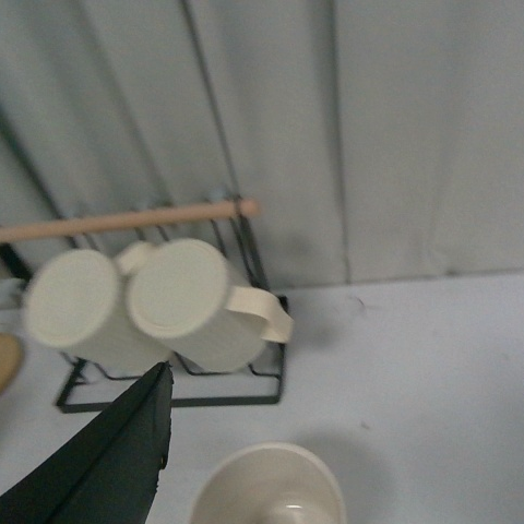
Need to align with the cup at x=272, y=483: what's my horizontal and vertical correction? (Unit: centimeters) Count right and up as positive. [-2.6, -22.8]
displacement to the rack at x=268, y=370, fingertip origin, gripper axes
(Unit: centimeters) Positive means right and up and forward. [-3.7, -23.4, +24.5]
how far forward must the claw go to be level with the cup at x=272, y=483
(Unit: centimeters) 12.1
